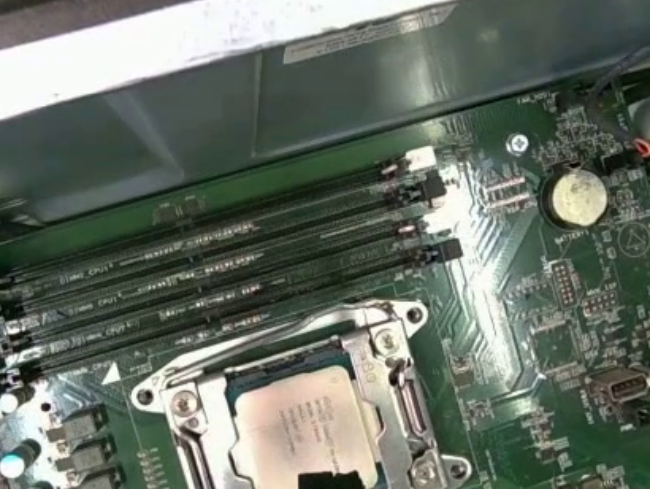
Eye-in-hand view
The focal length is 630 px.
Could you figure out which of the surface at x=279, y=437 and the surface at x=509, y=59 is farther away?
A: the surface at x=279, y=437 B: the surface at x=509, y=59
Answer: A: the surface at x=279, y=437
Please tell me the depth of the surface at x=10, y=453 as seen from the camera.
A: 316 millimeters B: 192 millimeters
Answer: B: 192 millimeters
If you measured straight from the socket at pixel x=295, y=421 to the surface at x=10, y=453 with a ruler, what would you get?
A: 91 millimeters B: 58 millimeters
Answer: A: 91 millimeters
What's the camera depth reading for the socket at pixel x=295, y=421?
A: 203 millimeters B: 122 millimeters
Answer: A: 203 millimeters
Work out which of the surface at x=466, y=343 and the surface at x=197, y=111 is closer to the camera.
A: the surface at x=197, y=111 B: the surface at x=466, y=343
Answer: A: the surface at x=197, y=111
